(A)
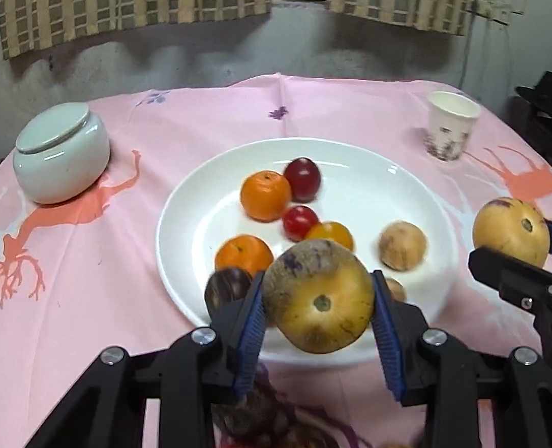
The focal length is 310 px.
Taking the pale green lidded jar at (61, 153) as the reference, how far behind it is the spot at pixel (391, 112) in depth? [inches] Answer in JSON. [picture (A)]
{"estimate_in": 6.6}

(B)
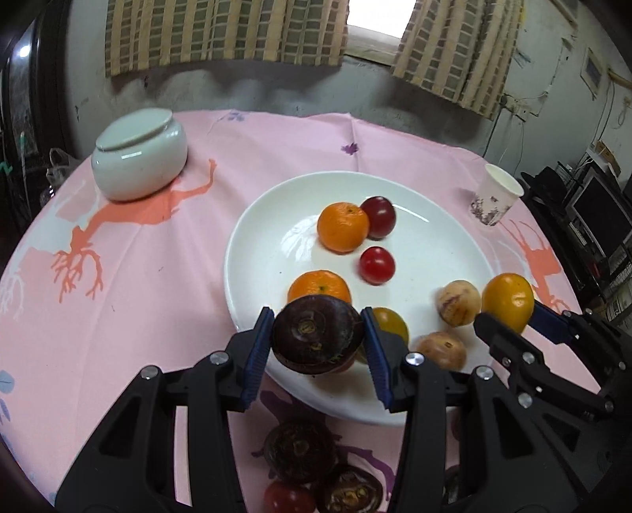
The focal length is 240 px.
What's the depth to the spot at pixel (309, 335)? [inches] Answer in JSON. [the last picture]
{"estimate_in": 3.9}

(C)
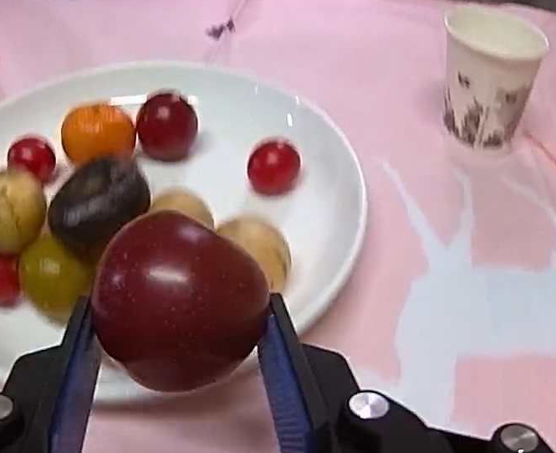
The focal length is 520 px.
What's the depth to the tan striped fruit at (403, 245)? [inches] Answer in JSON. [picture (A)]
{"estimate_in": 9.1}

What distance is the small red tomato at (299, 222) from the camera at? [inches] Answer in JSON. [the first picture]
{"estimate_in": 10.2}

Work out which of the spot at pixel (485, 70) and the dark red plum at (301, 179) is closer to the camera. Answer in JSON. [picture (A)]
{"estimate": "dark red plum at (301, 179)"}

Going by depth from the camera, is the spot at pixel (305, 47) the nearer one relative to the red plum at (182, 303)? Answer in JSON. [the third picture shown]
{"estimate": false}

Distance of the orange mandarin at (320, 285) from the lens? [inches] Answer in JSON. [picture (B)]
{"estimate_in": 6.2}

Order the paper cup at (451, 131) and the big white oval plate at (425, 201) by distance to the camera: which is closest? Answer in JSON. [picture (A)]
{"estimate": "big white oval plate"}

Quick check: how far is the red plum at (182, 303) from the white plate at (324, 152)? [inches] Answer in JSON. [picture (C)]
{"estimate_in": 8.2}

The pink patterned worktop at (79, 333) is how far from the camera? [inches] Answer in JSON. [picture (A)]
{"estimate_in": 8.0}

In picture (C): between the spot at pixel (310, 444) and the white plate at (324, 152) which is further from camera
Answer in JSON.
{"estimate": "white plate at (324, 152)"}

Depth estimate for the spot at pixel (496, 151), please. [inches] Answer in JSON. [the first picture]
{"estimate_in": 14.9}

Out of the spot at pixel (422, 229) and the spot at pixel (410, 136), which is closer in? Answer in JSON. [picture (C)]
{"estimate": "spot at pixel (422, 229)"}

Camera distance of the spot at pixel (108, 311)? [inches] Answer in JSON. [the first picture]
{"estimate_in": 8.7}

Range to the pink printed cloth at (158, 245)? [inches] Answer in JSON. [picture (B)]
{"estimate_in": 7.7}

